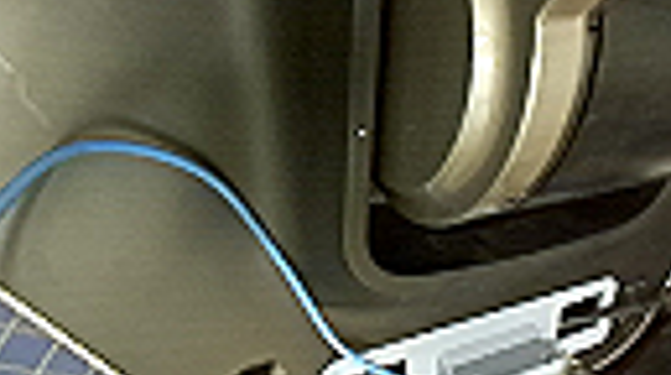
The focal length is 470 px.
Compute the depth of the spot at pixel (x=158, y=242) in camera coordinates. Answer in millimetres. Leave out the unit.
188

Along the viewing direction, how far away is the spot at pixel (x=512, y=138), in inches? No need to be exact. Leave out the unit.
5

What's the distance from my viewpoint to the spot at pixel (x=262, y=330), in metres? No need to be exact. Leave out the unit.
0.22

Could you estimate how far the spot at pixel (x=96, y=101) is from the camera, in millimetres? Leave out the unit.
166

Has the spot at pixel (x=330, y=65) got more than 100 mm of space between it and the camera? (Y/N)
Y

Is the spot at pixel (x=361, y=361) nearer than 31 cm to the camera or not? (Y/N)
Y

